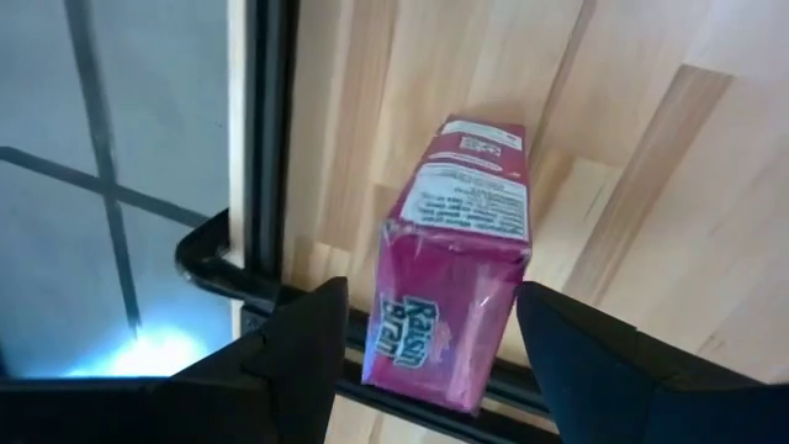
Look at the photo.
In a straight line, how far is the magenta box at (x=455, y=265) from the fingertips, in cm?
The fingertips are 1 cm from the magenta box at (x=455, y=265).

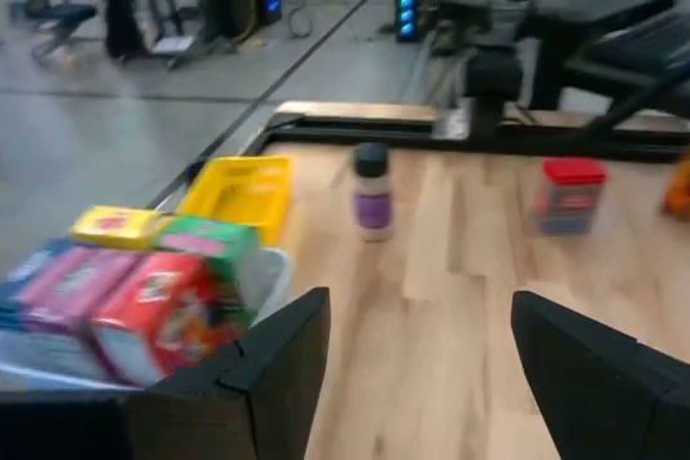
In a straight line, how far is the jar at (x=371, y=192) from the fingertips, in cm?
The fingertips are 36 cm from the jar at (x=371, y=192).

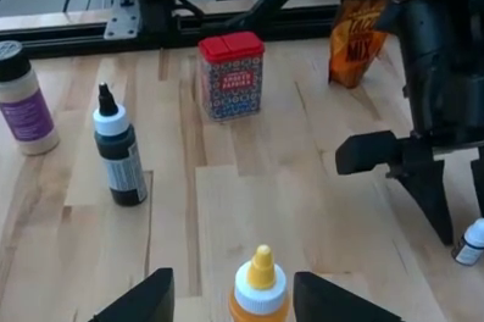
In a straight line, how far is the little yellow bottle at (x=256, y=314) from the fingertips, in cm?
The fingertips are 11 cm from the little yellow bottle at (x=256, y=314).

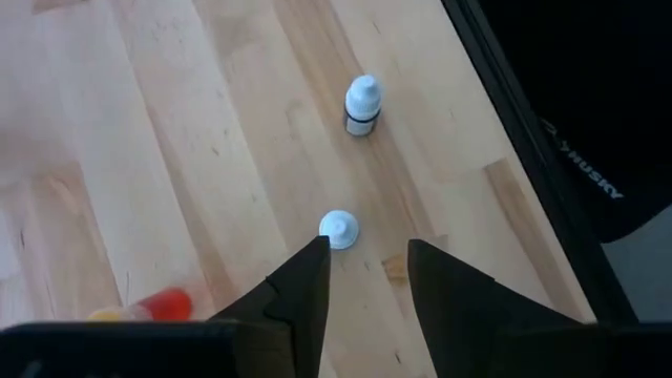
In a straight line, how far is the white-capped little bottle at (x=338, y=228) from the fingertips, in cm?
The fingertips are 3 cm from the white-capped little bottle at (x=338, y=228).

